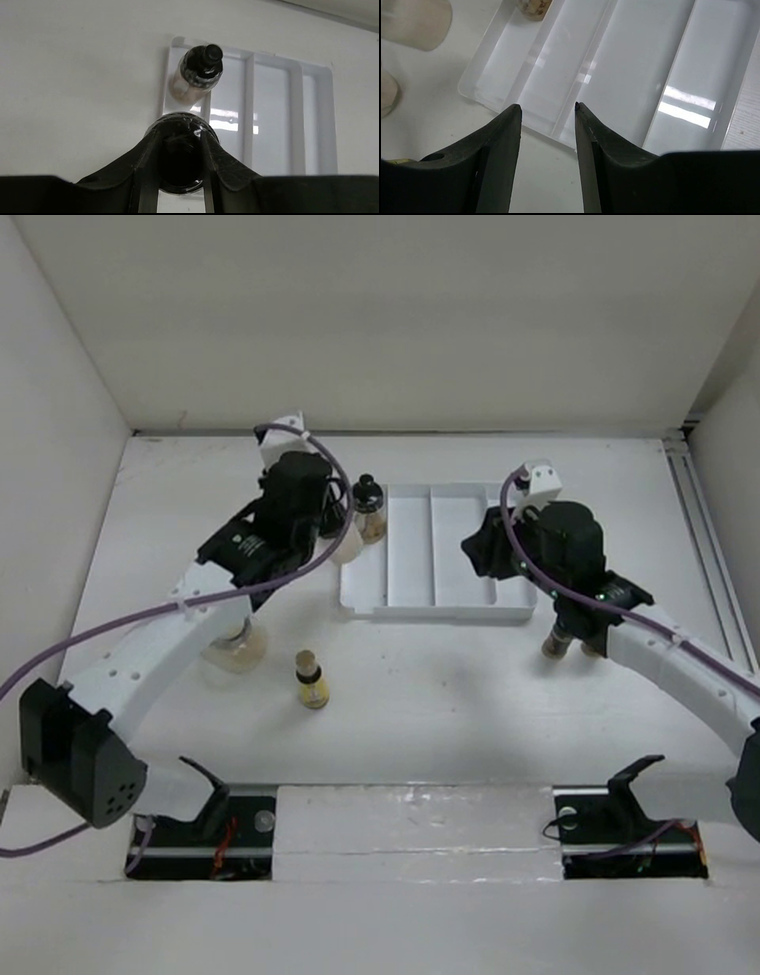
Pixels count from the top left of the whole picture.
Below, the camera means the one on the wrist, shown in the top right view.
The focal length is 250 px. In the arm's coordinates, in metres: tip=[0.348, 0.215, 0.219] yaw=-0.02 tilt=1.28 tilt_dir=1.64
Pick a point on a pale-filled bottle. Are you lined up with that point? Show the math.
Pale-filled bottle: at (412, 13)
Where the gripper would land if it went straight down: (595, 146)
Gap right in the picture ≈ -0.137 m
Gap up in the picture ≈ 0.104 m
Picture right, in the arm's axes = (cos(yaw), sin(yaw)) = (cos(-0.02), sin(-0.02)) = (1.000, -0.020)
Picture up, in the arm's axes = (-sin(yaw), cos(yaw)) = (0.020, 1.000)
Move = gap right × picture right + gap up × picture up = -0.137 × (1.000, -0.020) + 0.104 × (0.020, 1.000) = (-0.135, 0.107) m
Target = tip + move = (0.348, 0.215) + (-0.135, 0.107) = (0.213, 0.322) m
Distance to move = √((-0.135)² + 0.107²) = 0.172 m
Lined up (within 0.02 m)? 0.172 ≥ 0.02, so no
